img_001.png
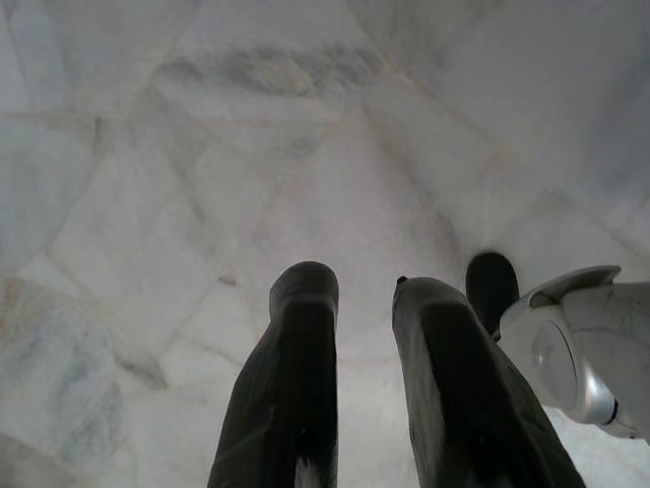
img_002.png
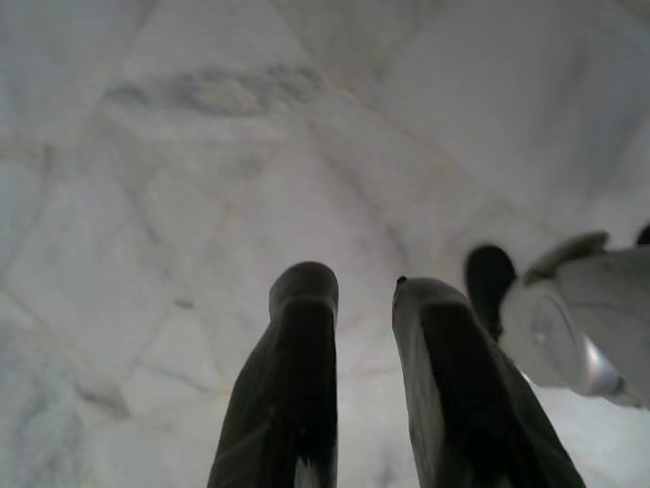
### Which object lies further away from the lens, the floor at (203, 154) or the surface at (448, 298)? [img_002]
The floor at (203, 154).

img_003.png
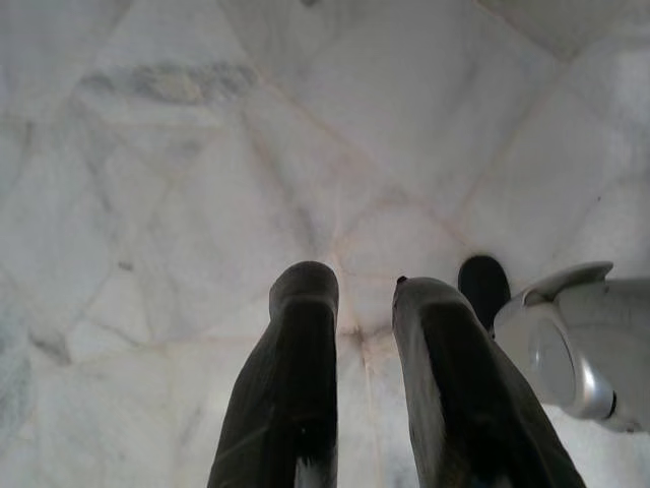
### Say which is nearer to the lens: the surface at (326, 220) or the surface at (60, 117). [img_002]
The surface at (326, 220).

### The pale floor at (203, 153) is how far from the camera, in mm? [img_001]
728 millimetres.

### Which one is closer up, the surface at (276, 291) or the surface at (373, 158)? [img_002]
The surface at (276, 291).

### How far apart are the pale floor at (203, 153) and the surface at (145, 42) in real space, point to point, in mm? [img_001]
252 millimetres.

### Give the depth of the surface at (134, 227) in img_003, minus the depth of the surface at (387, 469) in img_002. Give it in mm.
154 millimetres.

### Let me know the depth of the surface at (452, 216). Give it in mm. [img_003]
649 millimetres.

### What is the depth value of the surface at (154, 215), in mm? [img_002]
722 millimetres.

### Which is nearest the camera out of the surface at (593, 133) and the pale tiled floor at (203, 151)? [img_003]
The surface at (593, 133).

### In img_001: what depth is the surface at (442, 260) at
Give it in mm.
636 millimetres.

